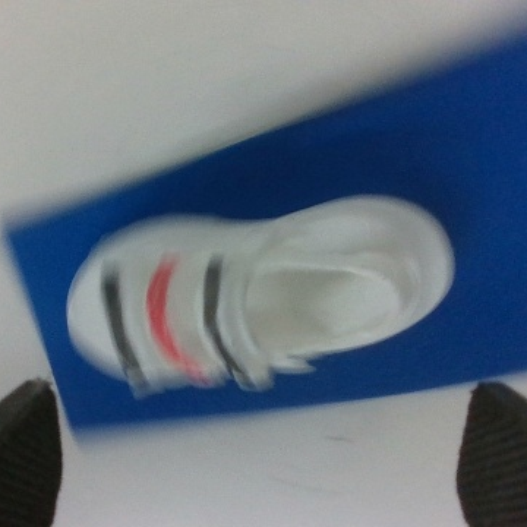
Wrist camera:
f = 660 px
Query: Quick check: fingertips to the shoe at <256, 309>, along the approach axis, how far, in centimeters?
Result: In the gripper's forward direction, the gap from the tips to the shoe at <256, 309> measures 9.3 cm.
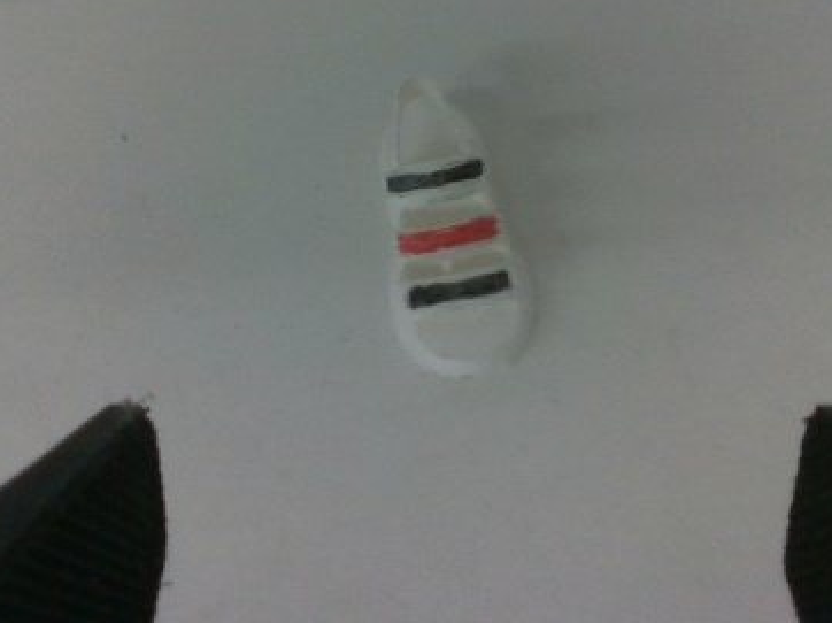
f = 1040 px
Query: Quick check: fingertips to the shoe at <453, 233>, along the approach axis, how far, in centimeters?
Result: In the gripper's forward direction, the gap from the tips to the shoe at <453, 233> measures 30.2 cm.
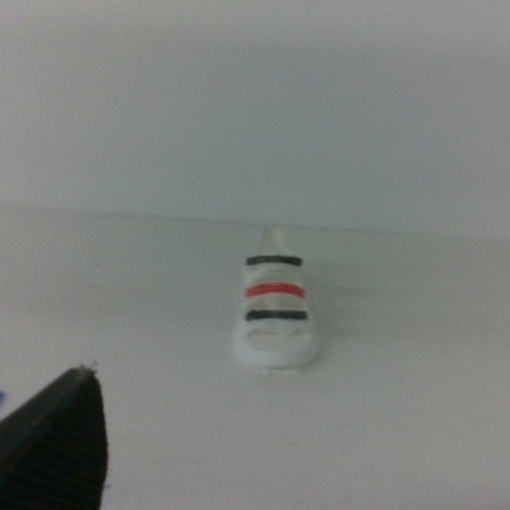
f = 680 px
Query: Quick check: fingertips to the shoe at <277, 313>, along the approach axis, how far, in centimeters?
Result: In the gripper's forward direction, the gap from the tips to the shoe at <277, 313> measures 29.6 cm.
